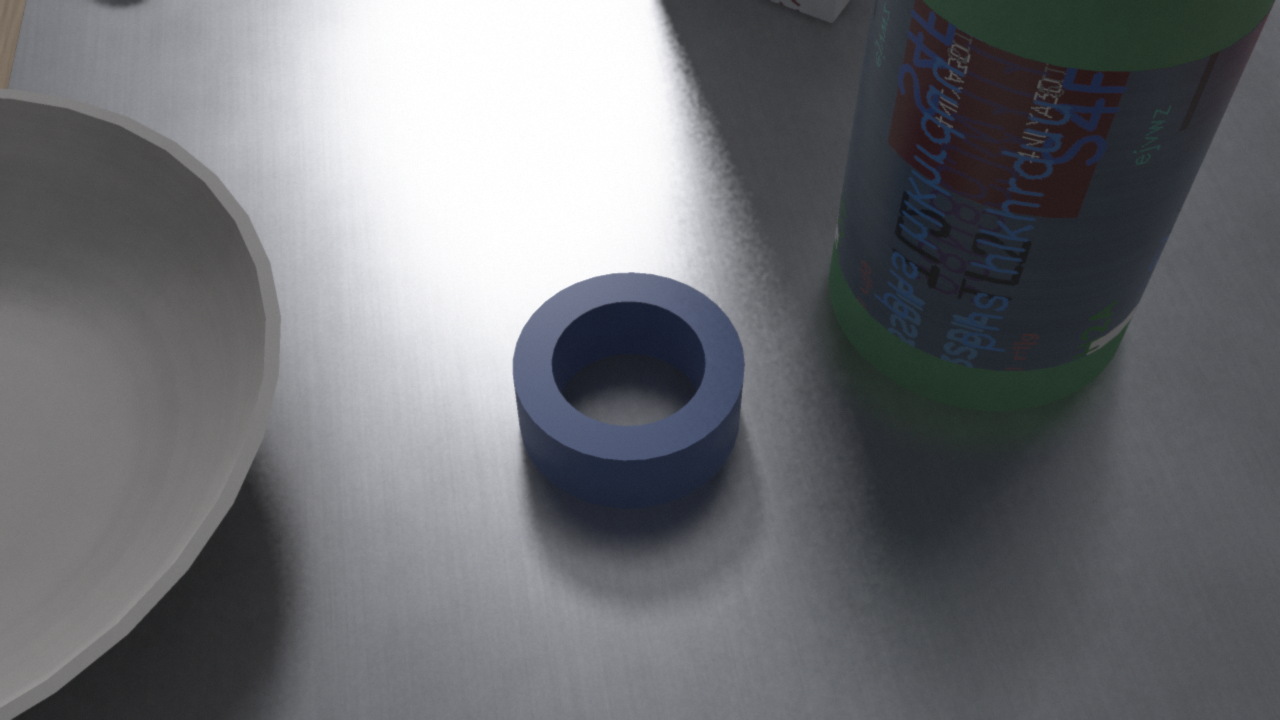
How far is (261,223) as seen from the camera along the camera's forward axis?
1.126 ft

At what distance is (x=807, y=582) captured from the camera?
0.286 meters

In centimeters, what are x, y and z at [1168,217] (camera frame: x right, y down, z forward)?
(10.1, -2.7, 27.3)

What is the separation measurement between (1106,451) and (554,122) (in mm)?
157

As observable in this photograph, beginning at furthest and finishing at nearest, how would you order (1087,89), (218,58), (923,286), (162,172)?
(218,58) > (162,172) > (923,286) > (1087,89)

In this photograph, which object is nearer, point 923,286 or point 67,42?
point 923,286

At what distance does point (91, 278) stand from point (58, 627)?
0.088m

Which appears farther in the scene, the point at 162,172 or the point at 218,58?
the point at 218,58

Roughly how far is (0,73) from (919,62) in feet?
0.825

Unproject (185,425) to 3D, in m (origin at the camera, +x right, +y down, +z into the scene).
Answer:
(-0.094, 0.014, 0.295)

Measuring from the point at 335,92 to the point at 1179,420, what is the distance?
0.727 ft

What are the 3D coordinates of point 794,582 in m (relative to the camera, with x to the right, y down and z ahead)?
(0.031, 0.045, 0.286)

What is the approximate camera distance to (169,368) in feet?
1.004

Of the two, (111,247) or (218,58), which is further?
(218,58)

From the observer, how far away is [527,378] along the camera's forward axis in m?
0.292

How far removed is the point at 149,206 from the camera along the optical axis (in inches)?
12.49

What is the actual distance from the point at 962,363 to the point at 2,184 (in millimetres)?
220

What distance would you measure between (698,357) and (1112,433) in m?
0.091

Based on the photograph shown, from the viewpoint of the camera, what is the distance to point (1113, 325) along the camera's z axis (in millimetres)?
297

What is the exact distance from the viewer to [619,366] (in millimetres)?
318

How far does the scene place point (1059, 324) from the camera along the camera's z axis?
11.26 inches

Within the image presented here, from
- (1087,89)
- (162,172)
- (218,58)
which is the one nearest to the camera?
(1087,89)

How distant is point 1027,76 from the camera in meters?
0.235
